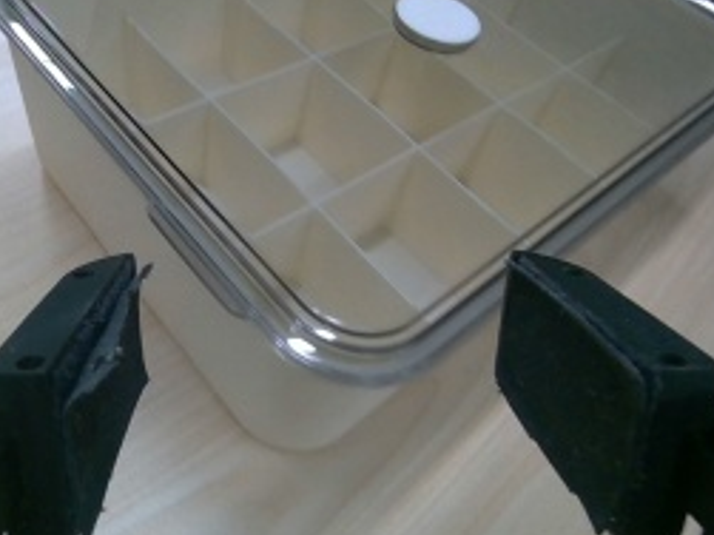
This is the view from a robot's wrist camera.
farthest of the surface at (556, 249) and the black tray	Not visible
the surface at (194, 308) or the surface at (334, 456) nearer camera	The surface at (194, 308)
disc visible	True
